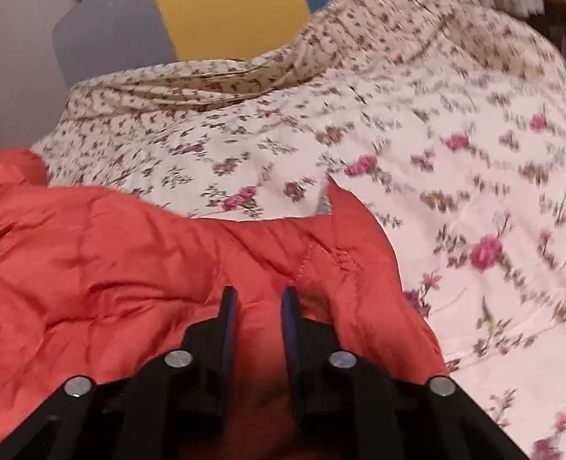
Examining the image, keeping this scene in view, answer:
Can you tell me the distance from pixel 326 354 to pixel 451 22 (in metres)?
0.919

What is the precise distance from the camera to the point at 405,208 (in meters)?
0.213

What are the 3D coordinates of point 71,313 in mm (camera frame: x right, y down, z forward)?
(-84, 35, 110)

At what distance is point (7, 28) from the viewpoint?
84.1 cm

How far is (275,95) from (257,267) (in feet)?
1.696

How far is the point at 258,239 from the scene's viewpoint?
0.147 m

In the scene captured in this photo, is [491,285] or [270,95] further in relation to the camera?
[270,95]

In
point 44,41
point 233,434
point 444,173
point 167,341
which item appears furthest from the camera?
point 44,41

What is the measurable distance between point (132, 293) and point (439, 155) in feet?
0.784

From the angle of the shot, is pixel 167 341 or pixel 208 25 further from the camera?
pixel 208 25

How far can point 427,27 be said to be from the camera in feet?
2.260

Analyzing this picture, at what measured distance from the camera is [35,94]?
3.608 feet

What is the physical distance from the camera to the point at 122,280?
0.118 meters

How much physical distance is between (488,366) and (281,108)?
491 mm

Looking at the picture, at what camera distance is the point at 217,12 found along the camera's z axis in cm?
73.4

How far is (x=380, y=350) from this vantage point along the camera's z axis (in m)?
0.103

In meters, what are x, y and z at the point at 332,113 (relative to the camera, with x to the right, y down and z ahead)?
(0.052, -0.117, 0.319)

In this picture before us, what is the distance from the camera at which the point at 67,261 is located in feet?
0.386

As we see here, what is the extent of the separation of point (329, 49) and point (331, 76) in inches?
2.99

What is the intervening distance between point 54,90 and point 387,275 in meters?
1.571

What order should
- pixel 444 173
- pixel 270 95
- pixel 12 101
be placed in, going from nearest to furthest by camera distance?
pixel 444 173 → pixel 270 95 → pixel 12 101

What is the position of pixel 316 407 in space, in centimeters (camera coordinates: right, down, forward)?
(0.8, 4.0, 6.7)

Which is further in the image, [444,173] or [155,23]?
[155,23]
